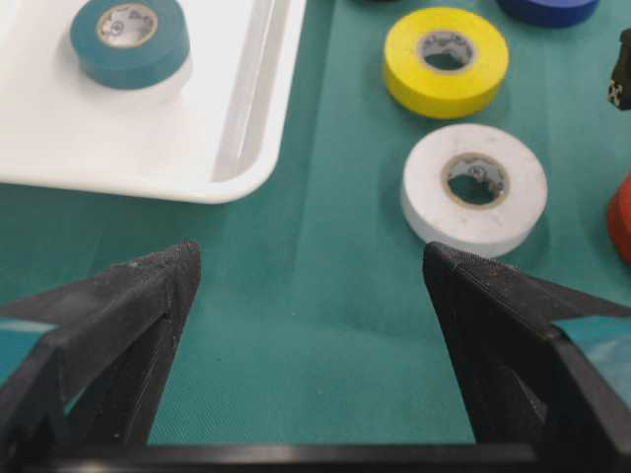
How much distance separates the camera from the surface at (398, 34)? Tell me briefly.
Roughly 15.4 inches.

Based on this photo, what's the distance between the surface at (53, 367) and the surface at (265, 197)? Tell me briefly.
The distance is about 10.6 inches.

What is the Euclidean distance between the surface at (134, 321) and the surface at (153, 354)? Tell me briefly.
My estimate is 0.7 inches.

